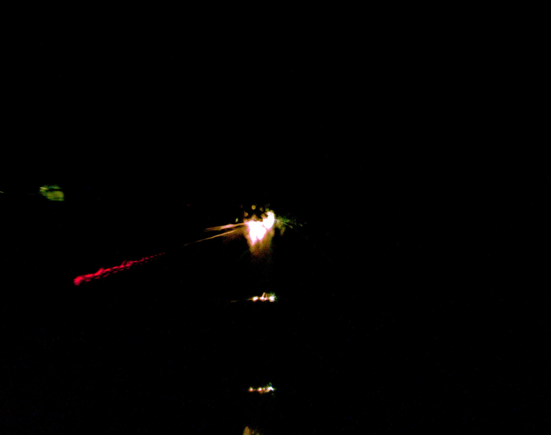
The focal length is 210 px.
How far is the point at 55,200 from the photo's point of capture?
654cm

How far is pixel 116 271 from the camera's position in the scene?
9.33ft

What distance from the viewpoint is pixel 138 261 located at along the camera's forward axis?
329 cm

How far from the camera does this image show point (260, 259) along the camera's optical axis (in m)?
7.64

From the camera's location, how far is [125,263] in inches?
120

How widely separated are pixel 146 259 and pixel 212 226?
1692 centimetres

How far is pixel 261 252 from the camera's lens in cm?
898

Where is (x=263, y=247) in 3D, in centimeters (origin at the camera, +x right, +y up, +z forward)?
(-83, -157, 1066)

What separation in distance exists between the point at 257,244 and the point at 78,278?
966 cm

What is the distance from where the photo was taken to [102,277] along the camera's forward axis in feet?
8.63

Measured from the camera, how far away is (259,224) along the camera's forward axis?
110ft

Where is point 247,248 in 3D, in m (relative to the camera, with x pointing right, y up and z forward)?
(-1.57, -1.58, 10.23)

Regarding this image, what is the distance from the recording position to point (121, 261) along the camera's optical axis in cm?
302

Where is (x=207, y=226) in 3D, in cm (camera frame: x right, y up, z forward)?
(-639, -88, 1843)
